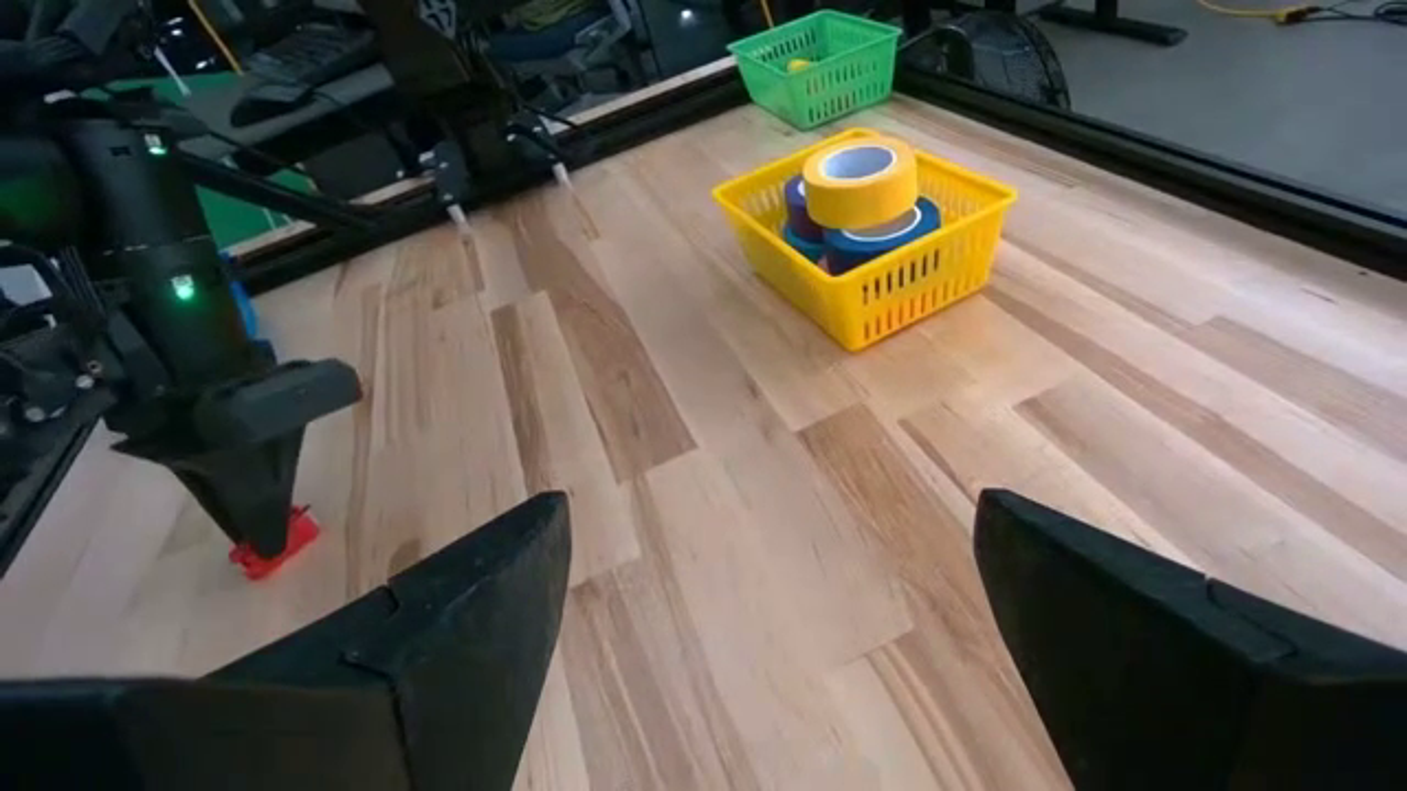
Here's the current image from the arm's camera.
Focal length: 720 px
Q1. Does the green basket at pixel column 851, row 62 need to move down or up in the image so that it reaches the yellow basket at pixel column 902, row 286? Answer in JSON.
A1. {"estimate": "down"}

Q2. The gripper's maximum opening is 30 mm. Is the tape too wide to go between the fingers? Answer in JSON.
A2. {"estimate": true}

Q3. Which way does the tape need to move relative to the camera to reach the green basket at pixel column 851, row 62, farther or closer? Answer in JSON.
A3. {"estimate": "farther"}

